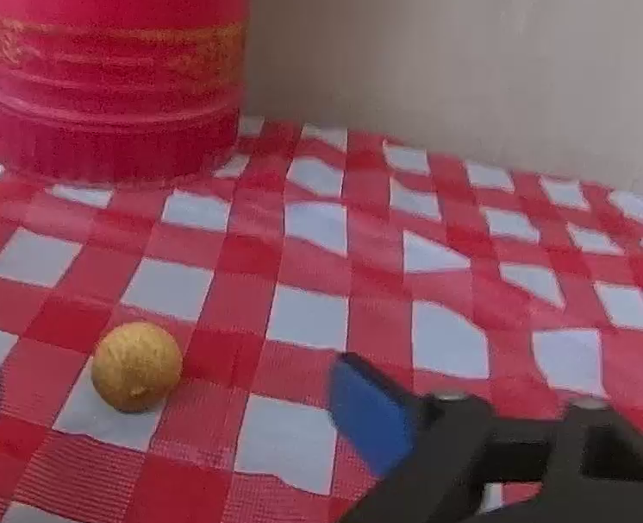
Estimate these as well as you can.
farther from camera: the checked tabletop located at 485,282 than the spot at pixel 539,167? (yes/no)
no
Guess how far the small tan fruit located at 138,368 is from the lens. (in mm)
I'd estimate 178 mm.
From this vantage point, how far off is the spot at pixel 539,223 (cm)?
Maybe 35.4 cm.
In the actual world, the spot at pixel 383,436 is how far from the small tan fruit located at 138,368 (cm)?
approx 9.2 cm
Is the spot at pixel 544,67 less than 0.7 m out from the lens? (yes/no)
yes
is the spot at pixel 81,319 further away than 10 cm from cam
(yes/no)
yes
